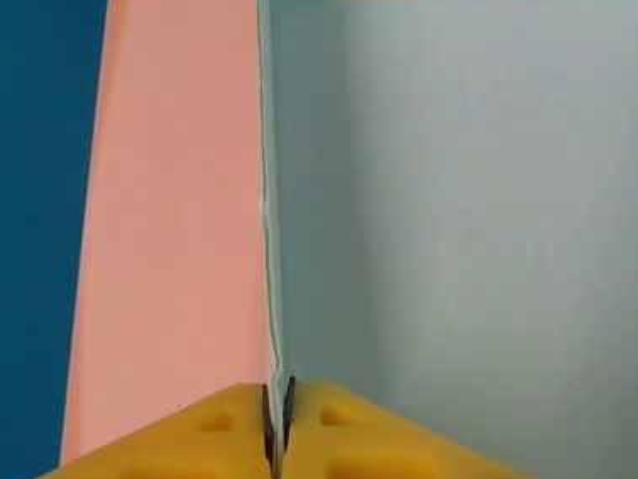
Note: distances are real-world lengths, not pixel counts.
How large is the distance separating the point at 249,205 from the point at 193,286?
64 mm

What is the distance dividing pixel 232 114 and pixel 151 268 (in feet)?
0.37

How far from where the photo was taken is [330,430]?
7.9cm

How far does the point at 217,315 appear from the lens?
1.435ft

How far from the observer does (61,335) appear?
16.00 inches

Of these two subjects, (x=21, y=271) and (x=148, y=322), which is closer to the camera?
(x=21, y=271)

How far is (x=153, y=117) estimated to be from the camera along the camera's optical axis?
0.41 m

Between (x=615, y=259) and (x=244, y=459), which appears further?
(x=615, y=259)

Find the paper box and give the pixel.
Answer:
(523,244)

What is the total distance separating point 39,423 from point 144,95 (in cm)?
21.3

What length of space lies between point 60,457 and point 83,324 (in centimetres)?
8.4

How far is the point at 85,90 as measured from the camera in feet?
1.29

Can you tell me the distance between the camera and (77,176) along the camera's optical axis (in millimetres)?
398

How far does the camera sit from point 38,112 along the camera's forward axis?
38.5 centimetres

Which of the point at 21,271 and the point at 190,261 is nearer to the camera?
the point at 21,271

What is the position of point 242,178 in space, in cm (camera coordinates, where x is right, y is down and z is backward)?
(-5.0, -4.0, -43.2)

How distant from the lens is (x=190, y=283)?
429 millimetres

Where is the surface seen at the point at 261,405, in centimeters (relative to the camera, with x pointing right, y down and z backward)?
(-0.7, 2.1, -8.6)
